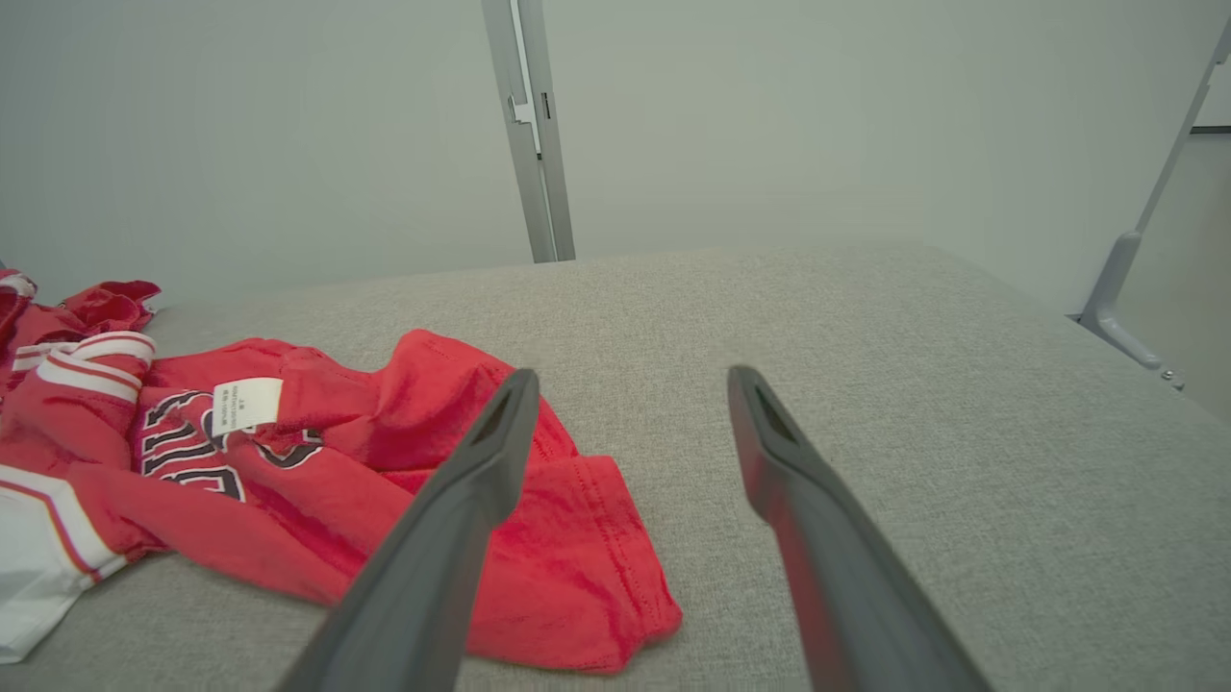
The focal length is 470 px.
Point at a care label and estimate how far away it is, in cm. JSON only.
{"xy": [245, 397], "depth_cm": 22.2}
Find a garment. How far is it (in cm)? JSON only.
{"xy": [275, 498], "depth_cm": 22.5}
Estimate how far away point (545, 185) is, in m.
0.710
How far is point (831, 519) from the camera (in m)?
0.071
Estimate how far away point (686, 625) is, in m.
0.185
